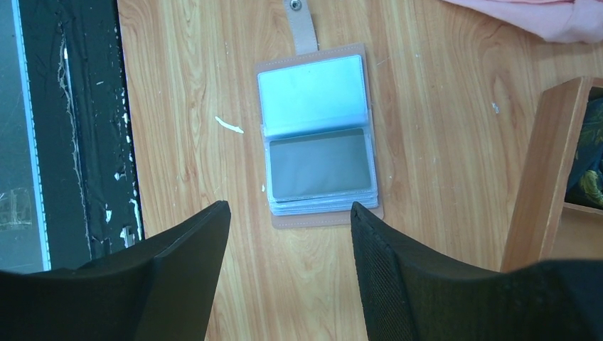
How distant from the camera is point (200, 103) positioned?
12.23 inches

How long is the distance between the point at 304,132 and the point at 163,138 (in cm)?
15.2

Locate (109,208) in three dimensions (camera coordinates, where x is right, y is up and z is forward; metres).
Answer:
(-0.206, -0.043, 0.331)

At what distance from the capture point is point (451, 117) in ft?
0.874

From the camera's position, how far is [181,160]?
31.5cm

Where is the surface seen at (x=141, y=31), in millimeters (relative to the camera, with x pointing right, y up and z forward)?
(-168, 146, 324)

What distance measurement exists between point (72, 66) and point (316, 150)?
0.294 metres

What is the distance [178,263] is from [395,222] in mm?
224

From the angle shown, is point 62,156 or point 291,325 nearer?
point 291,325

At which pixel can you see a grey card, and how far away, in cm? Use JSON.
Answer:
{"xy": [320, 167], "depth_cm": 26.8}

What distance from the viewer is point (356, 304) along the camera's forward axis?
11.09 inches

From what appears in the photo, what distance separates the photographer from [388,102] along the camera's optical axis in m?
0.276

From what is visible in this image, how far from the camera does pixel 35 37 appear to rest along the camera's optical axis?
1.127ft

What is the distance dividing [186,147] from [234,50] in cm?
10.9

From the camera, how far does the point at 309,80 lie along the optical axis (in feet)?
0.903

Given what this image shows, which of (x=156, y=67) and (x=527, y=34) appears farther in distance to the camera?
(x=156, y=67)

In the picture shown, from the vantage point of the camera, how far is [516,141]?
0.842 ft

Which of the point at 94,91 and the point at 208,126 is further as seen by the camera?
the point at 94,91
